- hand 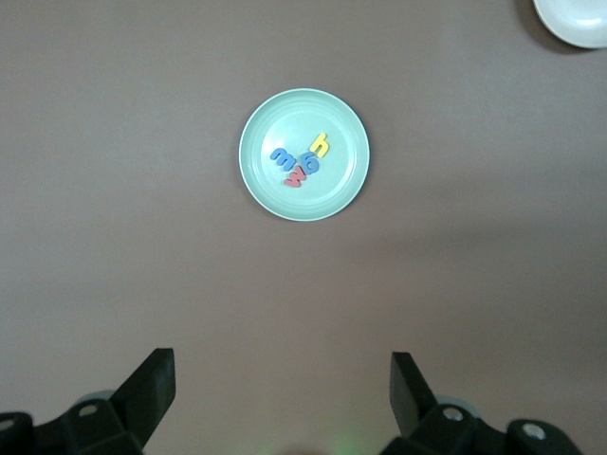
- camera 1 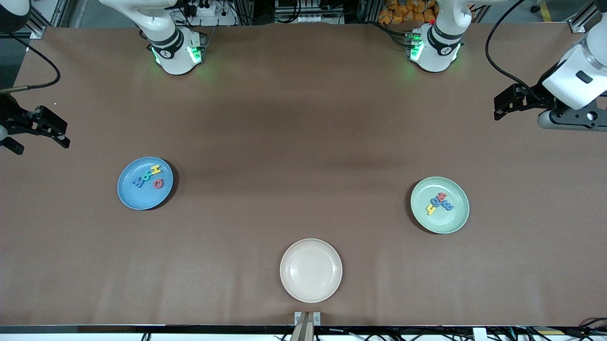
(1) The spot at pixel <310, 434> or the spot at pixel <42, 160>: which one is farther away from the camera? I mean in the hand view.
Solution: The spot at pixel <310, 434>
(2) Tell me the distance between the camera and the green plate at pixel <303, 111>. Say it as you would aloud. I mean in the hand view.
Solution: Fifty-seven centimetres
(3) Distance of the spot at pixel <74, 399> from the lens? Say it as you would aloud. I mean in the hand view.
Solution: Sixty-eight centimetres
